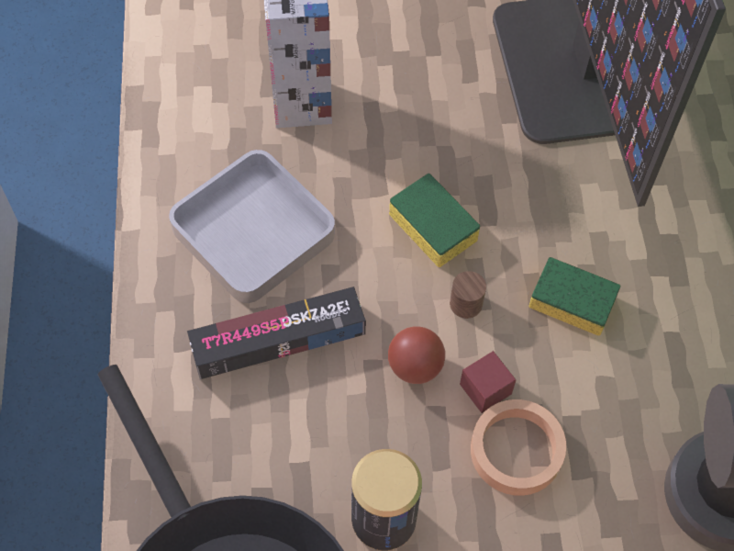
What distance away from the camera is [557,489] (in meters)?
1.228

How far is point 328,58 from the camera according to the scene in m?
1.334

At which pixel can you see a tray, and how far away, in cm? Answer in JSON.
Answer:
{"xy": [252, 225], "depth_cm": 137.2}

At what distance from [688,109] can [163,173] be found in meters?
0.646

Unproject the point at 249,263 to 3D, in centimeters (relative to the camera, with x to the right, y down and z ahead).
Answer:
(-13.4, -1.4, 134.8)

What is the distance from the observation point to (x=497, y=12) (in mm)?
1520

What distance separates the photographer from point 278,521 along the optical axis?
118.2 centimetres

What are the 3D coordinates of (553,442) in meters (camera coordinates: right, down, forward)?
(0.195, 0.174, 1.238)

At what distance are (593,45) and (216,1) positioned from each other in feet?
1.614

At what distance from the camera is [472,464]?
1.240m

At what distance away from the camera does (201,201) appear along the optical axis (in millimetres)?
1383

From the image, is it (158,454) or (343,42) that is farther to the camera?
(343,42)

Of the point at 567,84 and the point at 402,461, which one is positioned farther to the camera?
the point at 567,84

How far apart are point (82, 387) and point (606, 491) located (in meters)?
1.086

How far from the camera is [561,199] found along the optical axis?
1397mm

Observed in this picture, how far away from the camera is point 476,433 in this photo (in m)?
1.230

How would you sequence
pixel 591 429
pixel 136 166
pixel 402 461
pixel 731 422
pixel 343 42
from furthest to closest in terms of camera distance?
pixel 343 42, pixel 136 166, pixel 591 429, pixel 402 461, pixel 731 422

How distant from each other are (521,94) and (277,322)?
43.6 centimetres
